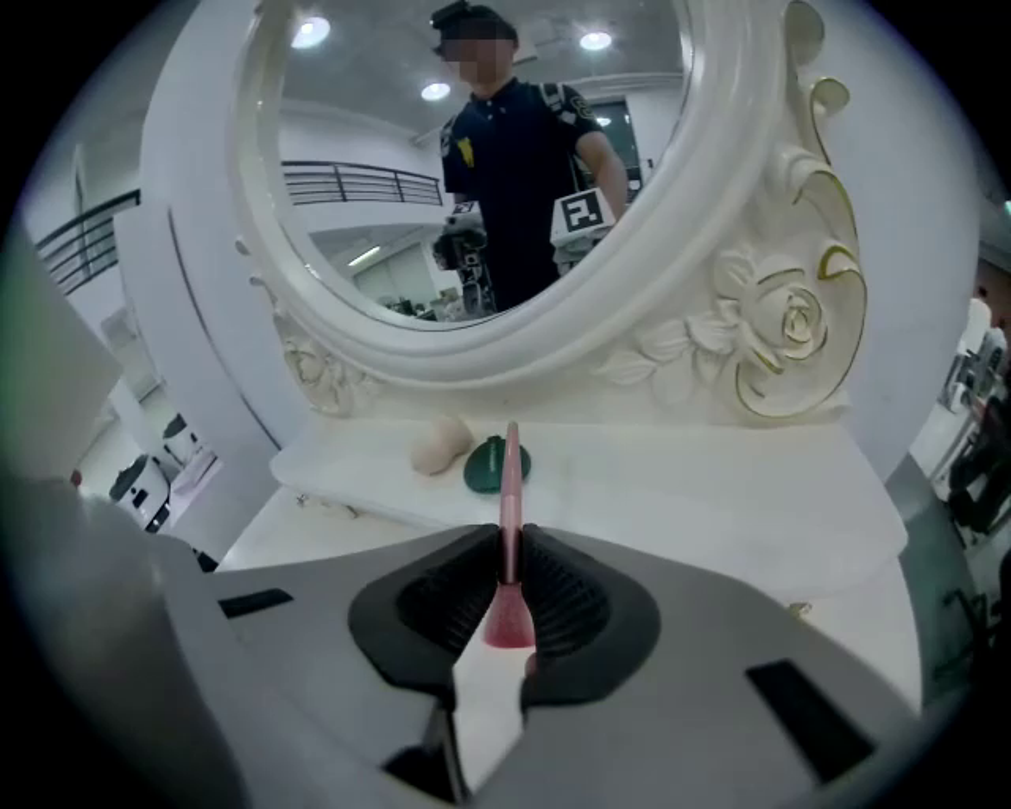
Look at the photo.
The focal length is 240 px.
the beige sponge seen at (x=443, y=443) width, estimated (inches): 1.3
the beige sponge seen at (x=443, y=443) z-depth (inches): 7.5
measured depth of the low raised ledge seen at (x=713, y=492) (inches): 5.0
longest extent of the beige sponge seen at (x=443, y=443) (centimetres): 5.7
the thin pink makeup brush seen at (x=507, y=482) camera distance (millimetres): 127
